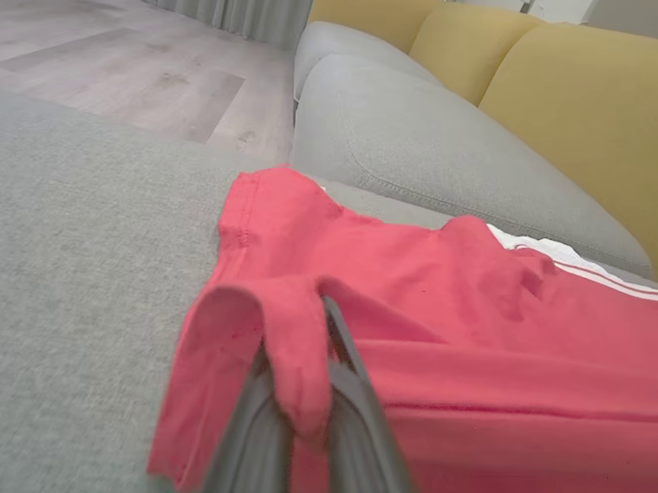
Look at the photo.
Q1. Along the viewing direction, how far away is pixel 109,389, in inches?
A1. Around 5.6 inches.

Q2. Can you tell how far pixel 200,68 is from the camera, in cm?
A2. Around 206.9 centimetres.

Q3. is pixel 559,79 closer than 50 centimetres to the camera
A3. No.

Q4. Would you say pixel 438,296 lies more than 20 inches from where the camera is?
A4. No.

